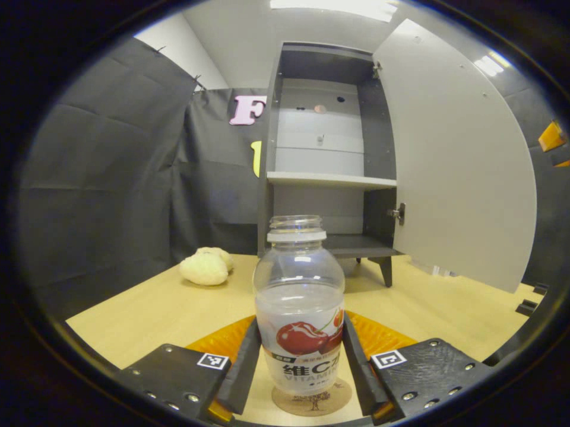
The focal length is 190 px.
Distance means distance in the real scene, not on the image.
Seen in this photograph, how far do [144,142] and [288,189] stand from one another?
89.7 cm

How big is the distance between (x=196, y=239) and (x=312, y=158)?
850 mm

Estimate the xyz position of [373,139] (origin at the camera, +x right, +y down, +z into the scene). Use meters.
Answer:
(0.328, -0.316, 0.604)

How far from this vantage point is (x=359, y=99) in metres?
0.69

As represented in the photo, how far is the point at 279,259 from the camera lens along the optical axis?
0.11 metres

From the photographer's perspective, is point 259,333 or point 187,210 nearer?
point 259,333

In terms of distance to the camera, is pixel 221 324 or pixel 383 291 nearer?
pixel 221 324

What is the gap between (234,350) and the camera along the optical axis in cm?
8.3

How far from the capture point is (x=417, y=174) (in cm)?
35.7

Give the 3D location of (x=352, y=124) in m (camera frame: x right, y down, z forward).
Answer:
(0.292, -0.447, 0.716)

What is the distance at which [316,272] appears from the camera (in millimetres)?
103

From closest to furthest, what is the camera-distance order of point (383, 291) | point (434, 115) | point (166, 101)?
point (434, 115) < point (383, 291) < point (166, 101)

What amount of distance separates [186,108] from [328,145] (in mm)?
1153

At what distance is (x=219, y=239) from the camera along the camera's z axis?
1.07 meters

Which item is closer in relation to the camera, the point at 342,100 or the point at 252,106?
the point at 342,100

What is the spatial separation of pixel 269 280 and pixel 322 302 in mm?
34

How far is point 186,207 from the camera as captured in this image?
3.449 ft

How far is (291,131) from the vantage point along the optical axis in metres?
0.72

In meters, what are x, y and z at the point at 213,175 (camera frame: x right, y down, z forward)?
(-0.432, -0.261, 1.067)

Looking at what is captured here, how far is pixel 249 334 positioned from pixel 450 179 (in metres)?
0.40

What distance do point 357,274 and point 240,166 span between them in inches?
35.71

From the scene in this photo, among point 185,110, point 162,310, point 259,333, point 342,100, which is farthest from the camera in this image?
point 185,110

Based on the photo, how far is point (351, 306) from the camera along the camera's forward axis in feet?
1.29
